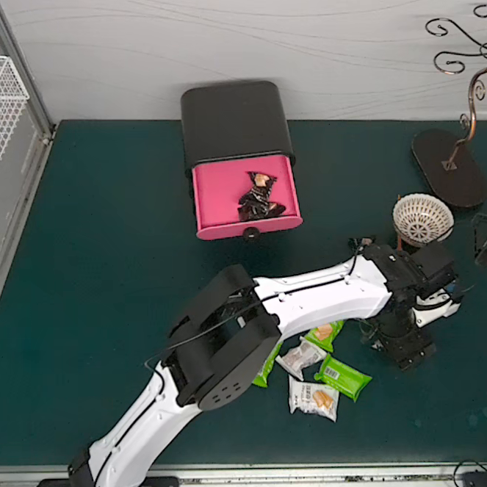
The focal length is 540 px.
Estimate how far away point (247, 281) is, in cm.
55.7
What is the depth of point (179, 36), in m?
1.10
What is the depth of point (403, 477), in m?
0.79
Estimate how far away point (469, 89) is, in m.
1.00
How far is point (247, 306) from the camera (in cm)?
56.7
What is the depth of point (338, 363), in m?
0.88
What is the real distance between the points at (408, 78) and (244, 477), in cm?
83.2
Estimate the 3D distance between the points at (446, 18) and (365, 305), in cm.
56.9
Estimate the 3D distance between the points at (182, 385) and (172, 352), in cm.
3.5
